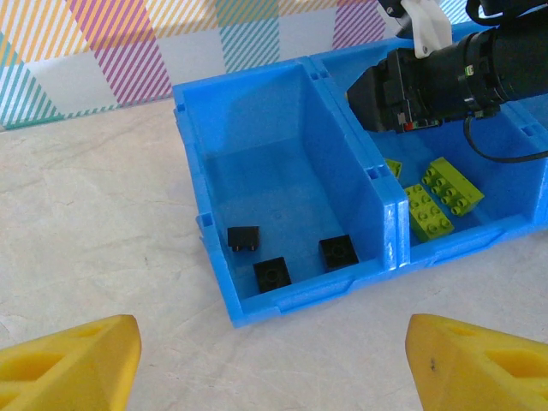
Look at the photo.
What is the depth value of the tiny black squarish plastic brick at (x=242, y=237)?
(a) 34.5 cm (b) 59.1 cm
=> a
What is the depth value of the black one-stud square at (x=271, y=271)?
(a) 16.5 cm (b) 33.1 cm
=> b
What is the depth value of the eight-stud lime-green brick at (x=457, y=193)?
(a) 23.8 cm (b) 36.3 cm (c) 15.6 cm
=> b
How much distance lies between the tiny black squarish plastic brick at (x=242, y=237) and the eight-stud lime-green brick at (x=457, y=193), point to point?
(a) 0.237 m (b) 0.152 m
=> a
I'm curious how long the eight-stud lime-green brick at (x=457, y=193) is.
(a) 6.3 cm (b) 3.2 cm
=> a
